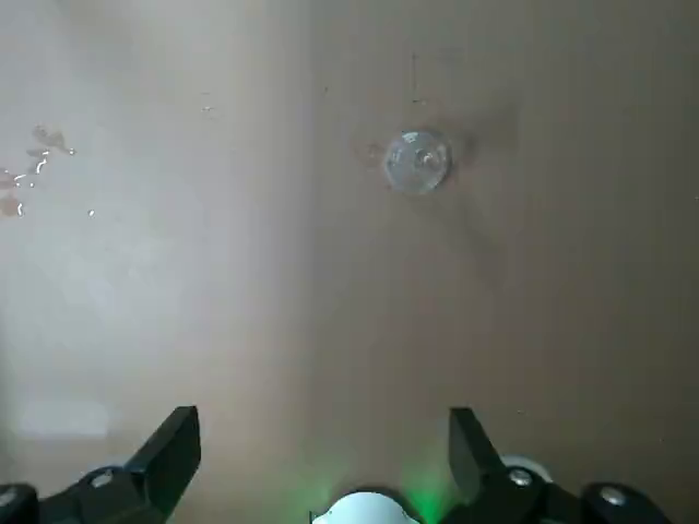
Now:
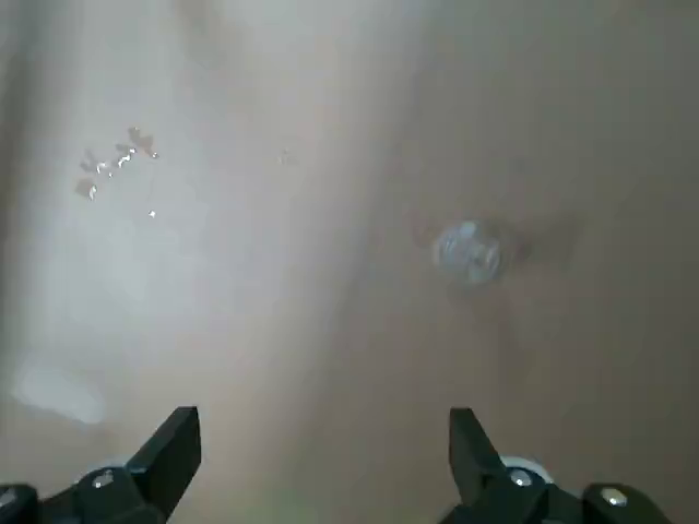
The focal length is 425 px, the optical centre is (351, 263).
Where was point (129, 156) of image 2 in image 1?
[45, 159]
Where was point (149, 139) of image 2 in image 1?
[58, 136]
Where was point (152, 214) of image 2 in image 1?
[91, 213]
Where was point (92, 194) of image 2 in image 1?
[20, 211]
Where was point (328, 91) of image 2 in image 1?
[229, 32]
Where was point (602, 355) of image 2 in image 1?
[568, 224]
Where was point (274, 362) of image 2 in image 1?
[260, 323]
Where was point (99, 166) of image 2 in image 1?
[17, 179]
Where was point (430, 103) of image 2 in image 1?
[338, 16]
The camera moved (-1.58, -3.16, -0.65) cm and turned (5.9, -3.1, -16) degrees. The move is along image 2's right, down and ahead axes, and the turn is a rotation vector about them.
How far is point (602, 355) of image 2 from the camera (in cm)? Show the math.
Match in image 1: (568, 224)
Lens distortion: small
Without the rotation = (568, 224) rotated by (-5.9, 3.1, 16) degrees = (595, 333)
Disparity in y = 333 - 355 = -22 px
Pixels from centre = 333 - 263 = 70 px
Depth = (focal length * move down - pixels from centre * move ahead) / disparity = (425 * (-3.16) - 70 * (-0.65)) / (-22) = (-1343 - (-45.5)) / (-22) = -1297.5 / (-22) = 59.0 cm
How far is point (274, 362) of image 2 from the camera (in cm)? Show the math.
Match in image 1: (260, 323)
Lens distortion: small
Without the rotation = (260, 323) rotated by (-5.9, 3.1, 16) degrees = (263, 342)
Disparity in y = 342 - 362 = -20 px
Pixels from centre = 342 - 263 = 79 px
Depth = (focal length * move down - pixels from centre * move ahead) / disparity = (425 * (-3.16) - 79 * (-0.65)) / (-20) = (-1343 - (-51.35)) / (-20) = -1291.65 / (-20) = 64.6 cm
